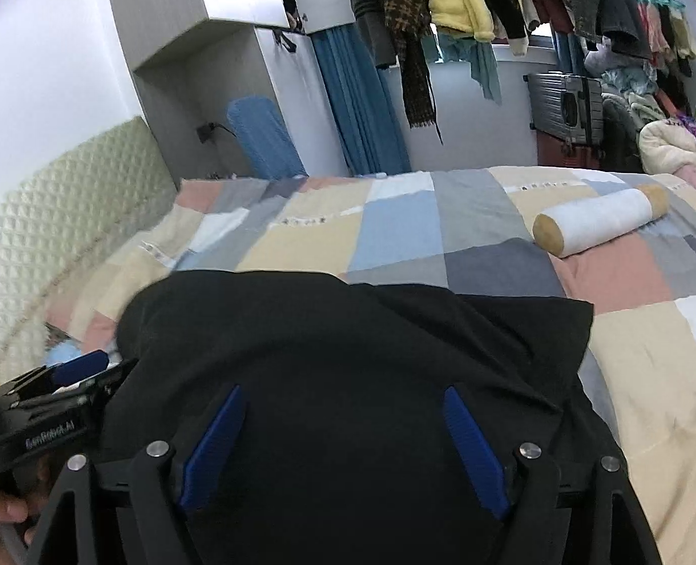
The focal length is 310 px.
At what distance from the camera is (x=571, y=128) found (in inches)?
47.57

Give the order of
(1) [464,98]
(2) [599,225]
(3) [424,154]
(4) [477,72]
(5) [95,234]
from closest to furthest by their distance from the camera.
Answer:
(2) [599,225] → (5) [95,234] → (4) [477,72] → (1) [464,98] → (3) [424,154]

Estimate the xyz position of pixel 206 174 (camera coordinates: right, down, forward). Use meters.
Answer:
(-0.720, -0.567, 1.409)

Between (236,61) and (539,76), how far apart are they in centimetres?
172.2

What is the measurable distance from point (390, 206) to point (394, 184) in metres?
0.138

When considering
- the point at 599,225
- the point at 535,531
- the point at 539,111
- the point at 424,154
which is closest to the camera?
the point at 535,531

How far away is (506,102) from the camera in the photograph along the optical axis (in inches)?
66.72

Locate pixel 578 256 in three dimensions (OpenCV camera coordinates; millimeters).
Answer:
(359, -47, 384)

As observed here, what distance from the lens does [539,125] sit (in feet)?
5.262

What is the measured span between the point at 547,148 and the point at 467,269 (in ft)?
5.980

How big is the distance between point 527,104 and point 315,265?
6.911 ft

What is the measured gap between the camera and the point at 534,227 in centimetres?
42.4

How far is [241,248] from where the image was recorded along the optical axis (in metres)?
0.696

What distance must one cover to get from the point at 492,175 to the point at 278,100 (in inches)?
41.79

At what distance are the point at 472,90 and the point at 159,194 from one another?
198.4 cm

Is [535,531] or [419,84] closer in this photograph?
[535,531]

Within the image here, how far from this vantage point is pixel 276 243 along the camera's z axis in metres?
0.669

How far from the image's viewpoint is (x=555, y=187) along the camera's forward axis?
59.1 centimetres

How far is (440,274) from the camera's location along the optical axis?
45.5 cm

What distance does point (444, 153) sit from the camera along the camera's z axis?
2060 mm

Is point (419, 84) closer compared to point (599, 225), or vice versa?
point (599, 225)

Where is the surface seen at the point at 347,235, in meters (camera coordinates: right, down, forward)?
(-0.001, -0.097, 0.633)
